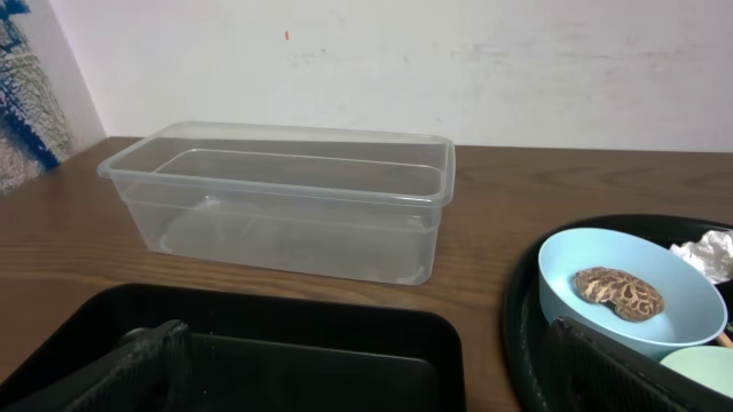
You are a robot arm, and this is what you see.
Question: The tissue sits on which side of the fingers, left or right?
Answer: Right

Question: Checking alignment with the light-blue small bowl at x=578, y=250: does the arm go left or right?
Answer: Right

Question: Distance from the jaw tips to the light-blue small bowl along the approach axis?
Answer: 211 millimetres

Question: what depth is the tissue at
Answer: 324 millimetres

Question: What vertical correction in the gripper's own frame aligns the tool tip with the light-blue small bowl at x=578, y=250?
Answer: 110 millimetres down

